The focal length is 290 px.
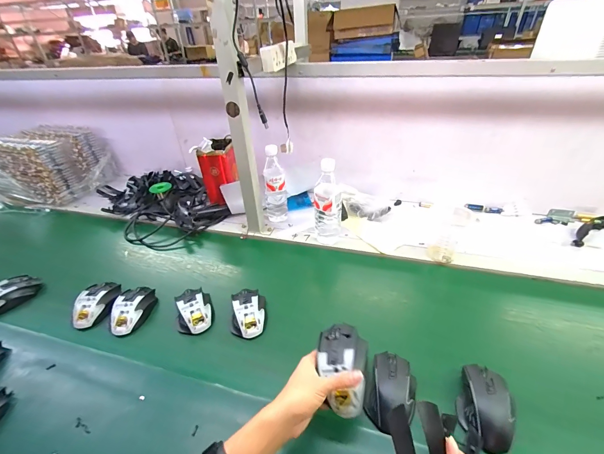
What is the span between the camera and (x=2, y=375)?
51.7cm

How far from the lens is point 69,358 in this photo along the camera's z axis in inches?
20.83

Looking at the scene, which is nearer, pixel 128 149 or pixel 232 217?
pixel 232 217

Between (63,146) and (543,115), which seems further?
(63,146)

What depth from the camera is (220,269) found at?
0.73m

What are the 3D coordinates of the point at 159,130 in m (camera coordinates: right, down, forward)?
(-0.594, -0.402, 1.199)

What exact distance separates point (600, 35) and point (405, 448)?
1089 millimetres

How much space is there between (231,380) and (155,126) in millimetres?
1081

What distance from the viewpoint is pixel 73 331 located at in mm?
591

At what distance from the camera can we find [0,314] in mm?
636

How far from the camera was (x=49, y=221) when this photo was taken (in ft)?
3.38

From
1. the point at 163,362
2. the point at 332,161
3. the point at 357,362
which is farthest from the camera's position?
the point at 332,161

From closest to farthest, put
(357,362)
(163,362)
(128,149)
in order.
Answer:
(357,362)
(163,362)
(128,149)

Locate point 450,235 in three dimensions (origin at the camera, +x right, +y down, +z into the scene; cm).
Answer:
(40.9, 2.2, 79.3)

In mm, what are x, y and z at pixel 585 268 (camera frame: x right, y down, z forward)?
(675, 98, 685)

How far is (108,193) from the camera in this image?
1.12 metres

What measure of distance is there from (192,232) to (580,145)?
3.508 ft

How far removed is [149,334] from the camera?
0.59 m

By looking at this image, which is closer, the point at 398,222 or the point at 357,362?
the point at 357,362

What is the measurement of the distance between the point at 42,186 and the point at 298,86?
917mm

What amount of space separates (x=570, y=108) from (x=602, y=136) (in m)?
0.13

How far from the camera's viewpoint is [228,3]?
53.8 centimetres

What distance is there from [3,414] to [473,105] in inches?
45.70
